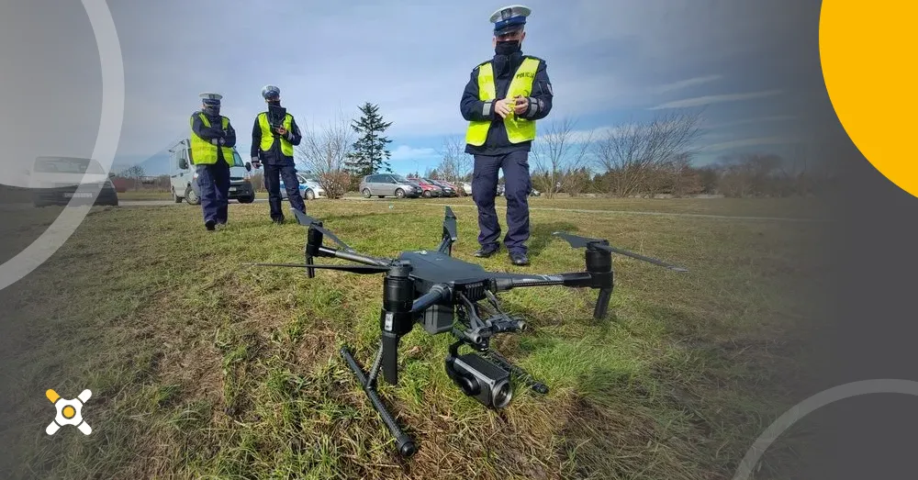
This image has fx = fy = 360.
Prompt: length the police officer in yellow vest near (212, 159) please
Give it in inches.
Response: Roughly 64.4 in at its longest.

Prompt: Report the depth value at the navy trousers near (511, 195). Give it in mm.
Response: Depth: 3050 mm.

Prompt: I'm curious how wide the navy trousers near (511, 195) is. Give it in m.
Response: About 0.466 m, judging by the image.

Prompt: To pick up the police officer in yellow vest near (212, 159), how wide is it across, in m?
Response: I'd estimate 0.487 m.

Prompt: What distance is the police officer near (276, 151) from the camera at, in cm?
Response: 476.5 cm, roughly.

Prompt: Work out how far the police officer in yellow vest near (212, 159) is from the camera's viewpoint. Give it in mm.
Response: Around 4365 mm.

